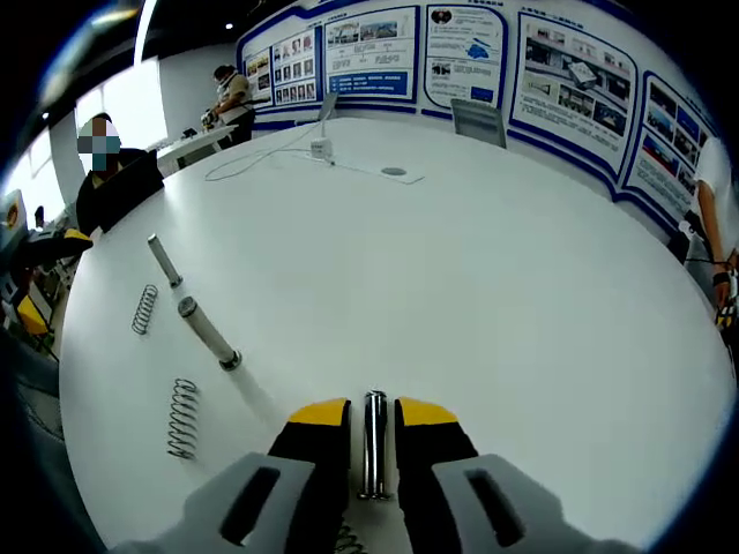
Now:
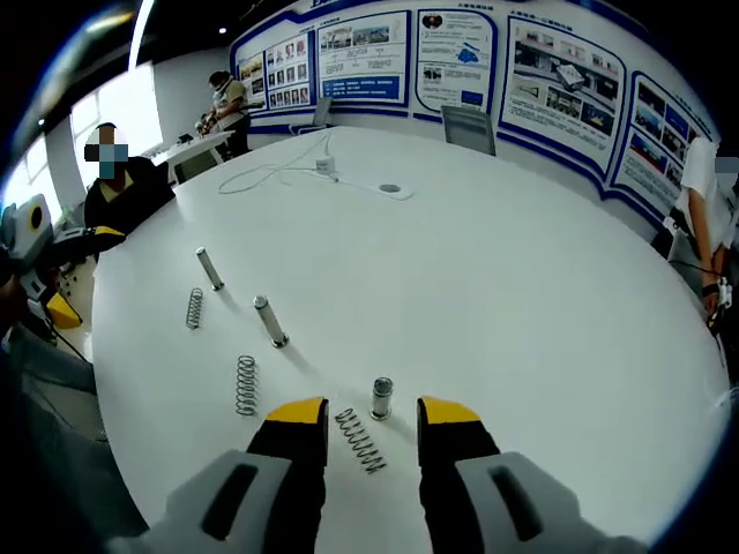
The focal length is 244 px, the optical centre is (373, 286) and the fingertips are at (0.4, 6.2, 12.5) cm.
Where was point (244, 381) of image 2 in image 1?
[180, 411]
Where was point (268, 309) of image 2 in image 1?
[202, 319]
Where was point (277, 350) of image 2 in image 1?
[225, 372]
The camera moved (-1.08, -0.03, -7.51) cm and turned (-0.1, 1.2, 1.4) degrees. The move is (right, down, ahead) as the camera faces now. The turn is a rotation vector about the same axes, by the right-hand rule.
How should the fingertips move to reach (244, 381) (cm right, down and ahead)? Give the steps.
Match in image 1: (180, 411)
Lens distortion: too large to triangulate
Depth ~ 17.8 cm
Right of the camera ~ -11.3 cm
Down from the camera ~ 8.3 cm
From the fingertips = (right, down, depth) - fingertips = (-11.3, 8.3, 17.8) - (0.4, 6.2, 12.5) = (-11.7, 2.1, 5.3) cm
Would the fingertips close on that exact spot? no
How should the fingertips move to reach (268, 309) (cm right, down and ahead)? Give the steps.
Match in image 1: (202, 319)
Lens distortion: too large to triangulate
Depth ~ 17.3 cm
Right of the camera ~ -8.1 cm
Down from the camera ~ 1.8 cm
From the fingertips = (right, down, depth) - fingertips = (-8.1, 1.8, 17.3) - (0.4, 6.2, 12.5) = (-8.5, -4.4, 4.8) cm
Would the fingertips close on that exact spot? no
